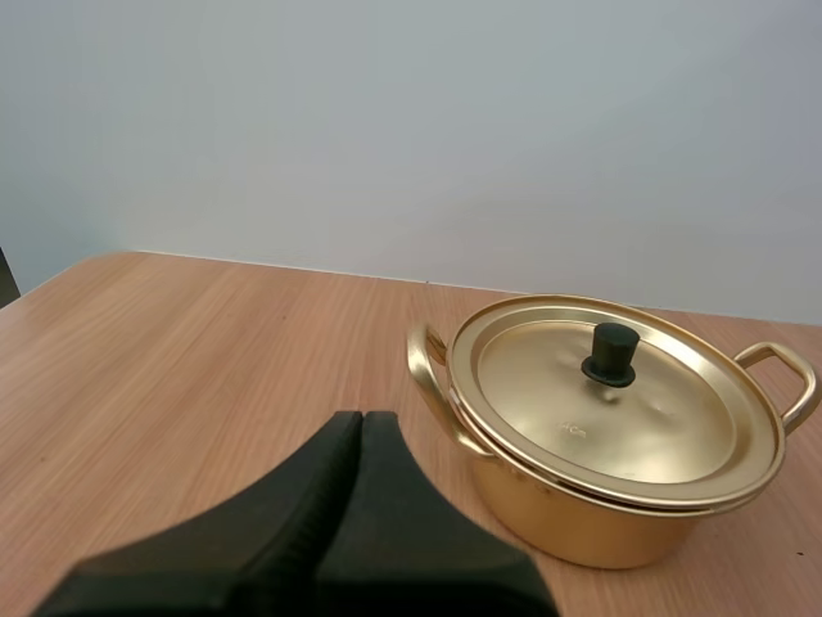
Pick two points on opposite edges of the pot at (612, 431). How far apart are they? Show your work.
True size: about 15.7 cm
Edge pixels: (421, 390), (772, 477)
Size in pixels = sqrt((772 - 421)^2 + (477 - 390)^2) = 362 px
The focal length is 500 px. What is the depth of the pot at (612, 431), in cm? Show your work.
Distance from the camera = focal length * true size / size in pixels = 500 * 15.7 / 362 = 21.7 cm
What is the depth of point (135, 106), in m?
0.429
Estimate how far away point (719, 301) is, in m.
0.491
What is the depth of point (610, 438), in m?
0.226
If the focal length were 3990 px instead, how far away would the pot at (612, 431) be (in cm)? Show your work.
Distance from the camera = focal length * true size / size in pixels = 3990 * 15.7 / 362 = 173.0 cm
